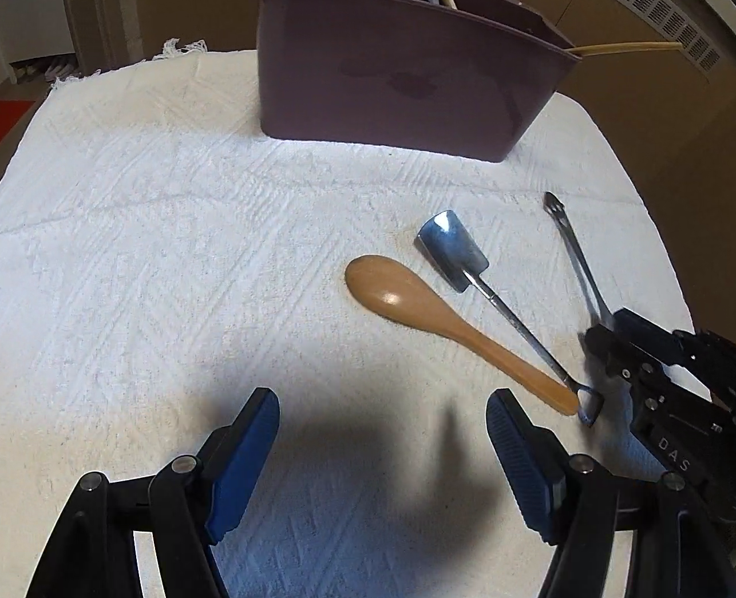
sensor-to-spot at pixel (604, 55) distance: 44 cm.
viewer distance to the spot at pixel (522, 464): 8 cm.
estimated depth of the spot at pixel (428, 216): 20 cm.
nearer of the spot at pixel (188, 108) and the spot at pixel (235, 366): The spot at pixel (235, 366).
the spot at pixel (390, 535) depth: 13 cm.
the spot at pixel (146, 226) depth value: 16 cm.
